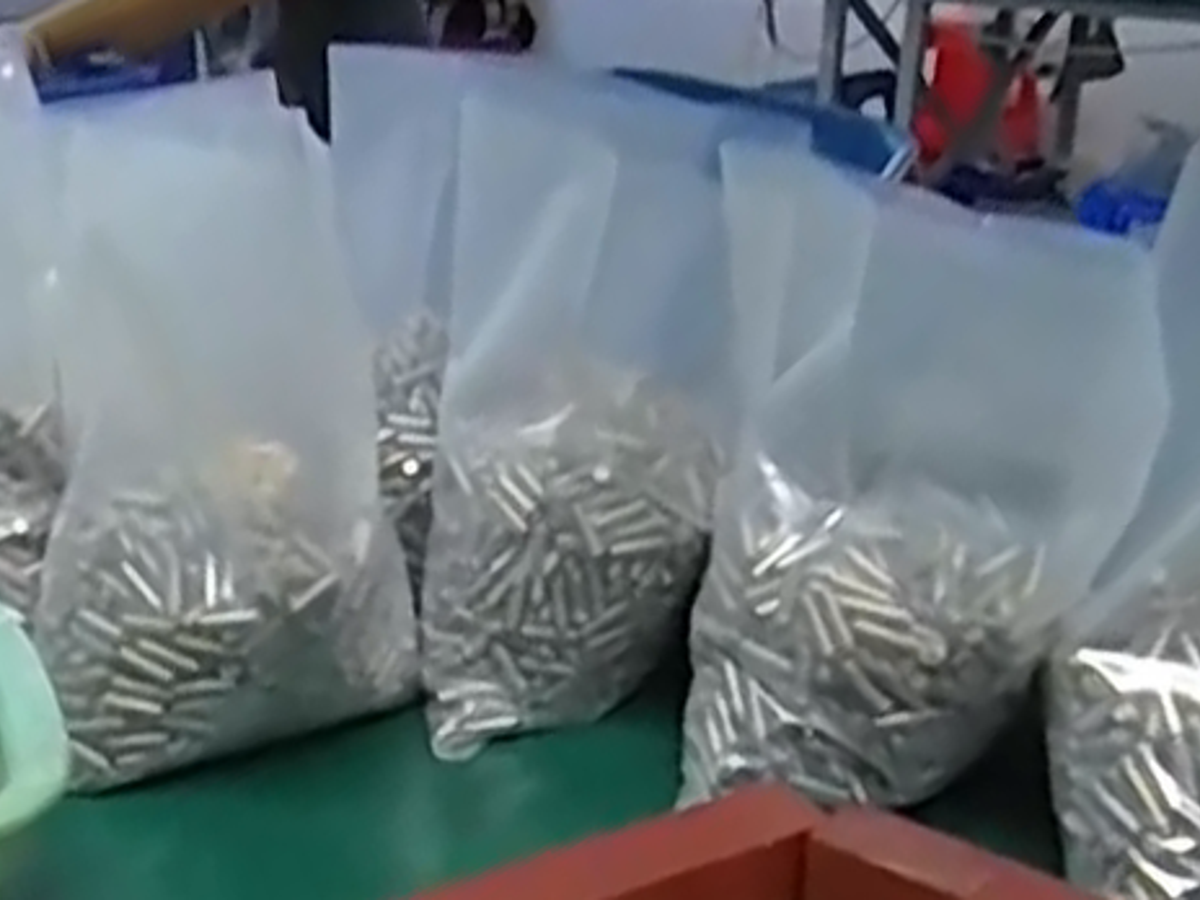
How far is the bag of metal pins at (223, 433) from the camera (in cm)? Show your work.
Opposite edges: (141, 90), (251, 744)
Physical size ≈ 23.5 cm
Apparent size = √((251 - 141)² + (744 - 90)²) = 663 px
Focal length ≈ 1610 px
Depth = focal length × physical size / apparent size = 1610 × 23.5 / 663 = 57.1 cm
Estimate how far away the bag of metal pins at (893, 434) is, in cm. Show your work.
Opposite edges: (909, 188), (909, 803)
Physical size ≈ 19.8 cm
Apparent size = 803 - 188 = 615 px
Depth = focal length × physical size / apparent size = 1610 × 19.8 / 615 = 51.8 cm
